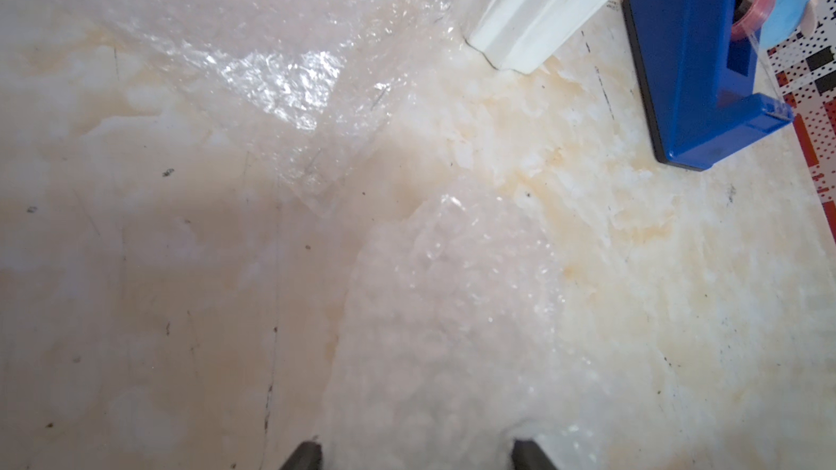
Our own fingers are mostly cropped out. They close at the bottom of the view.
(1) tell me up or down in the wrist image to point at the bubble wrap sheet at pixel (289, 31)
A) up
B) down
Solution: A)
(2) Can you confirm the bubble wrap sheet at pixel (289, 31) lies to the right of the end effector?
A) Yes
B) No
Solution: B)
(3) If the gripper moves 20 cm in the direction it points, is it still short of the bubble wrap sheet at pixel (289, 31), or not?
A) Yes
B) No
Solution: B)
